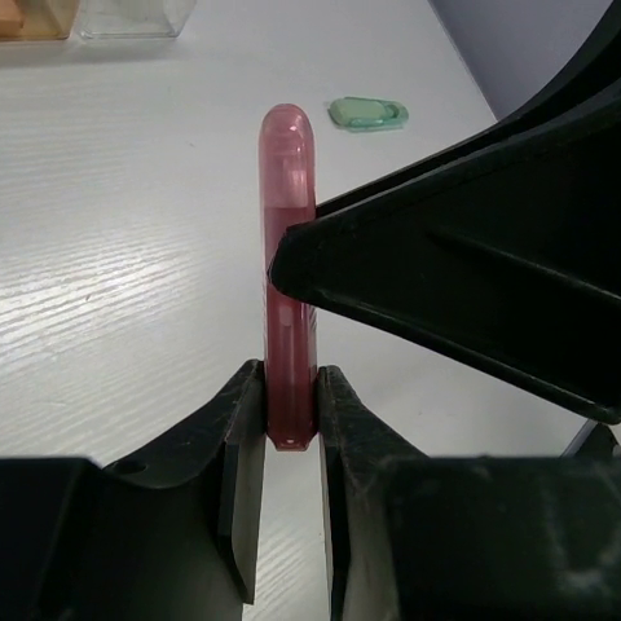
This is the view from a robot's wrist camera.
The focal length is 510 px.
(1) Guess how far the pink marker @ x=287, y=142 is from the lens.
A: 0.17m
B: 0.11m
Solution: B
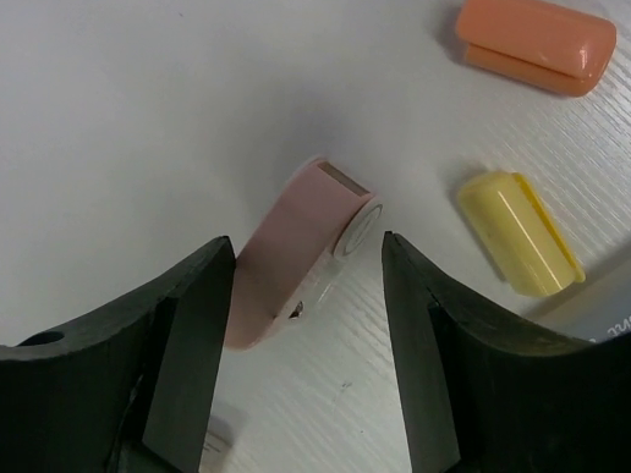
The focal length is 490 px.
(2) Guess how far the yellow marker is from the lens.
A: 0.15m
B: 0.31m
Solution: A
